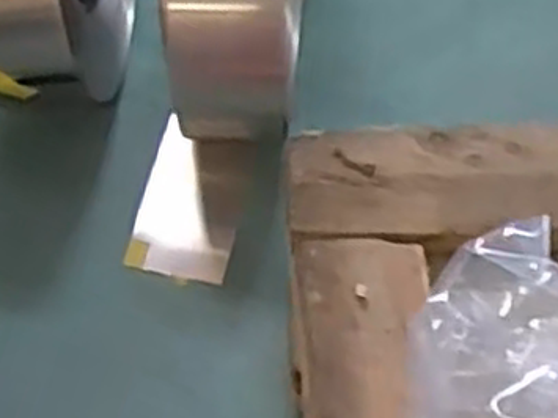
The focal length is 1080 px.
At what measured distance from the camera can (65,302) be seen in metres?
0.739

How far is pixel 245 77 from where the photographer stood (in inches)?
26.86

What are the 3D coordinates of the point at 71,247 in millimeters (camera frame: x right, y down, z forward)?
(-148, 27, 763)

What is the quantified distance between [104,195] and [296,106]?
17.0 centimetres

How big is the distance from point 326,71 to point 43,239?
0.264m

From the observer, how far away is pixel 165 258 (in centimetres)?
78.1

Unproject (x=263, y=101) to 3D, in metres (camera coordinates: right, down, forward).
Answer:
(-0.010, -0.070, 0.693)

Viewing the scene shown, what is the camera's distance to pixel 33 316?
72.8cm

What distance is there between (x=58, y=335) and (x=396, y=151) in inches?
10.65

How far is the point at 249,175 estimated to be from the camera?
82.1cm

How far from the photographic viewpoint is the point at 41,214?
771mm

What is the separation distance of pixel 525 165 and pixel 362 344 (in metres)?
0.144

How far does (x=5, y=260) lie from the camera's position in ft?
2.445

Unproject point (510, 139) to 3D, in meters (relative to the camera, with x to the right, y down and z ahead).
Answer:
(0.130, -0.040, 0.618)

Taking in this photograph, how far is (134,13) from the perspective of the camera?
86.9 centimetres

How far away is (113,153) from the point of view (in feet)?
2.627
